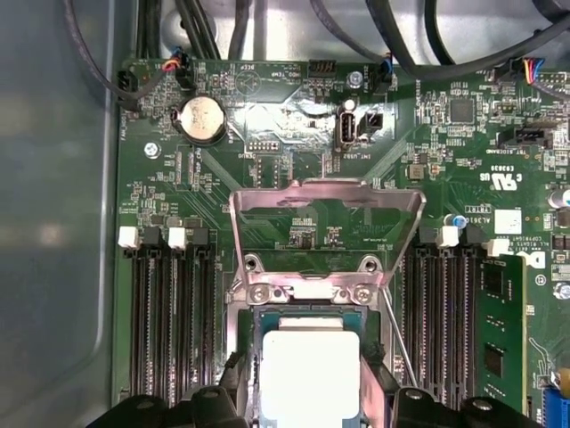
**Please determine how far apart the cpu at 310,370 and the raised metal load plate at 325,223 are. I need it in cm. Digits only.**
6.5

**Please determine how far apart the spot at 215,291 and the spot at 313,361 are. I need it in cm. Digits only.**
5.3

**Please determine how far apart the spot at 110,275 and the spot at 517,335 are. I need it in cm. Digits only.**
17.2

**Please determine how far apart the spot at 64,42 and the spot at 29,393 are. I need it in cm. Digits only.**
12.2

